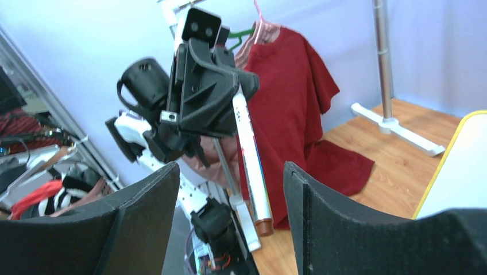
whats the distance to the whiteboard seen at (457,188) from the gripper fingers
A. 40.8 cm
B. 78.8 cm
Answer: A.
